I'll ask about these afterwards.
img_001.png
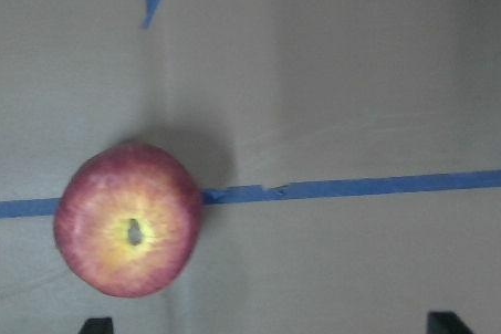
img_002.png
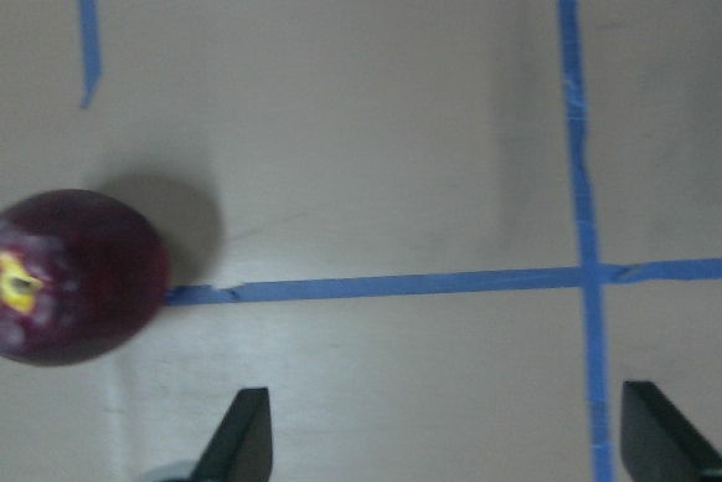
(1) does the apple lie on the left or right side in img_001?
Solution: left
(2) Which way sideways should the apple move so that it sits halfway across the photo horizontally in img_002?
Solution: right
